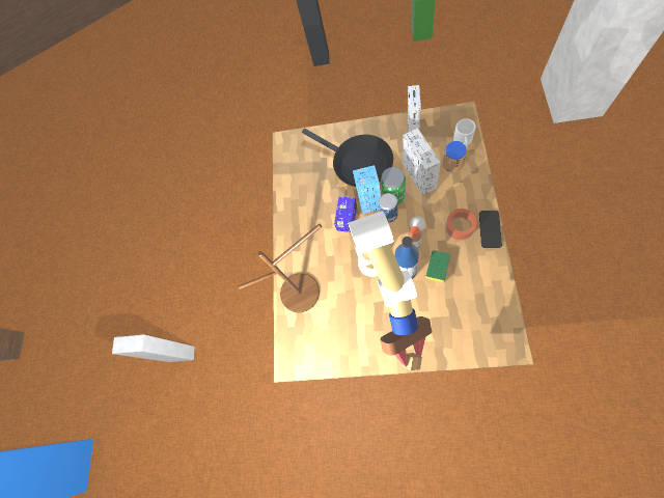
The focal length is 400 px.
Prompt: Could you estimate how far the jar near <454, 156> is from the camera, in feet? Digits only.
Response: 4.8

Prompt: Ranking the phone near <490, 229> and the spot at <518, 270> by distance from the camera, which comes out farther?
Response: spot at <518, 270>

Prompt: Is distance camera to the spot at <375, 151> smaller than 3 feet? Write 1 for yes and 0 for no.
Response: 0

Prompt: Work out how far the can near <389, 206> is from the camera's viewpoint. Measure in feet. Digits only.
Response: 4.7

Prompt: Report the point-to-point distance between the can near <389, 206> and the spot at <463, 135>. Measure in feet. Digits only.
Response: 1.4

